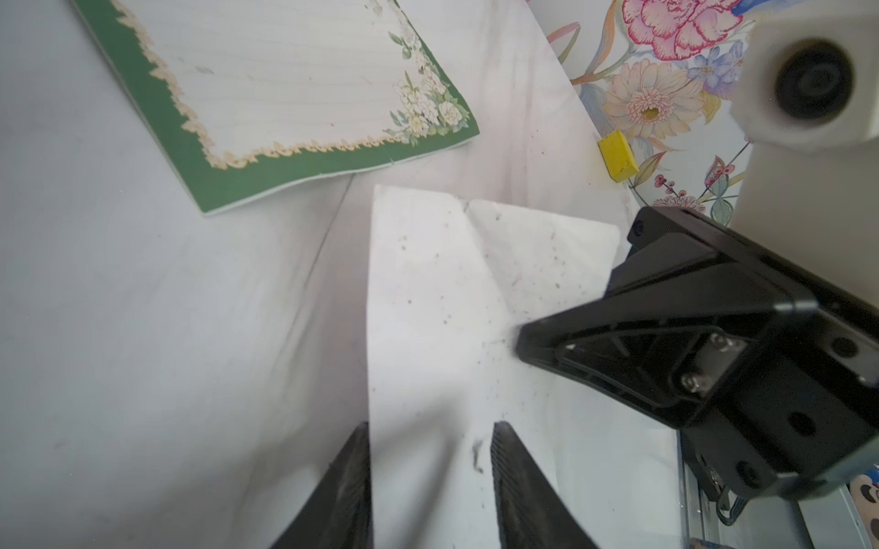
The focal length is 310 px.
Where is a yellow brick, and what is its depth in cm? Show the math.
Position in the image: (615, 147)
Opposite edges: (609, 135), (627, 178)
Size in the image = sqrt((627 - 609)**2 + (178 - 135)**2) = 47 px
Actual size ~ 6.5 cm
Depth = focal length * actual size / size in the image = 310 * 6.5 / 47 = 42.9 cm
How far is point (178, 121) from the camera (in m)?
0.093
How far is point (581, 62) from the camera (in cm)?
51.9
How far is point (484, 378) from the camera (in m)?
0.121
